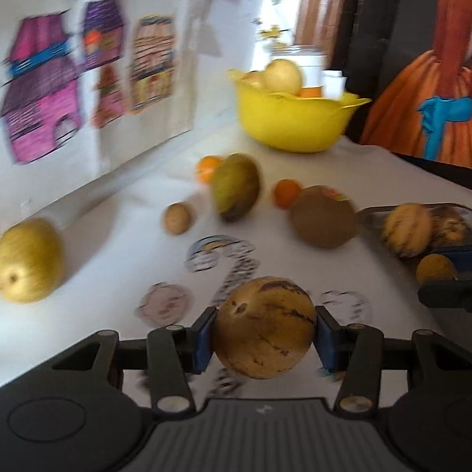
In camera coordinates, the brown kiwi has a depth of twenty-six centimetres.
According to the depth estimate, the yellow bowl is forty centimetres from the camera.
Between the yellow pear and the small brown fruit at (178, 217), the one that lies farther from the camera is the small brown fruit.
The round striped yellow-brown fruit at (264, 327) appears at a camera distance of twelve centimetres.
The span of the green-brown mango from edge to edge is five centimetres.
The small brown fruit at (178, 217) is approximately three centimetres in width.
